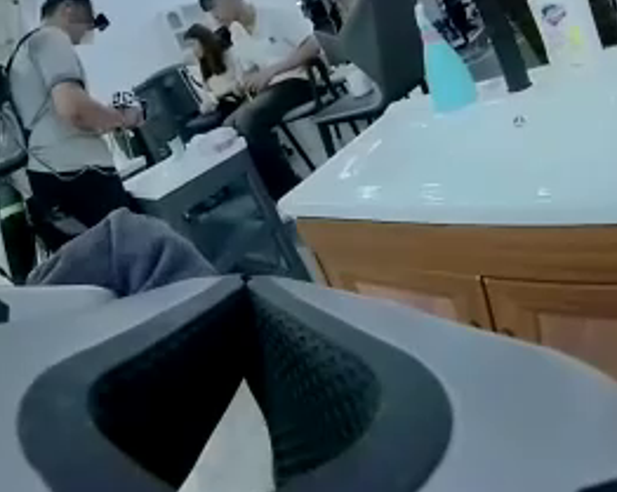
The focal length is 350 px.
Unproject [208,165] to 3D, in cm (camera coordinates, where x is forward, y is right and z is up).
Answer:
(118.1, -34.4, 26.4)

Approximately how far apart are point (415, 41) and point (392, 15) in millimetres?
152

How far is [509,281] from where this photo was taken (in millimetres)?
393

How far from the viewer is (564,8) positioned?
39.1 centimetres

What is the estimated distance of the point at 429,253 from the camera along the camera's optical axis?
1.451 ft

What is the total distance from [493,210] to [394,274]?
0.606 feet

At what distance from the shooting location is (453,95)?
1.934ft

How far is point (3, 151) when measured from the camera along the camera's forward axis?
3.248 ft

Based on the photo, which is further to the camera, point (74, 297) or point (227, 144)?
point (227, 144)

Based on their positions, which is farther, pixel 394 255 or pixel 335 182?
pixel 335 182

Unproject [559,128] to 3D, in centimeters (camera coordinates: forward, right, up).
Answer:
(40.4, 32.5, 12.3)

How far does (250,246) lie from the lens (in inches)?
52.60

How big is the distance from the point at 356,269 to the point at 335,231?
0.072 metres

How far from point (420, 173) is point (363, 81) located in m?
0.884

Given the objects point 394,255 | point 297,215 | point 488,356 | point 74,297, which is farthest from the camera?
point 297,215

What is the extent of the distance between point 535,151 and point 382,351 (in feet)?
1.399

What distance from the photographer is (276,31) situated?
4.756 ft

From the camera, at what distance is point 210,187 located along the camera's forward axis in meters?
1.188

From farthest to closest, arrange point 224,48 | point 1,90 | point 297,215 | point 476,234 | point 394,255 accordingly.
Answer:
point 224,48 > point 1,90 > point 297,215 > point 394,255 > point 476,234

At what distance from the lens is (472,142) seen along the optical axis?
48.8cm

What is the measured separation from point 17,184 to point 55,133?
0.893 ft

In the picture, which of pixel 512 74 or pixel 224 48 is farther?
pixel 224 48

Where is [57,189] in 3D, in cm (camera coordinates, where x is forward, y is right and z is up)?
(111.2, -90.5, 14.8)
